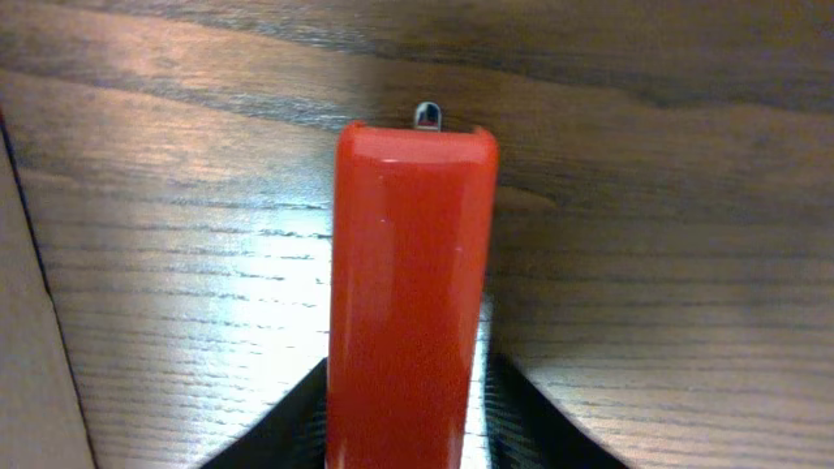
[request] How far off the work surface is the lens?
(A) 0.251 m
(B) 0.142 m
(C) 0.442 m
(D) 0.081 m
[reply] D
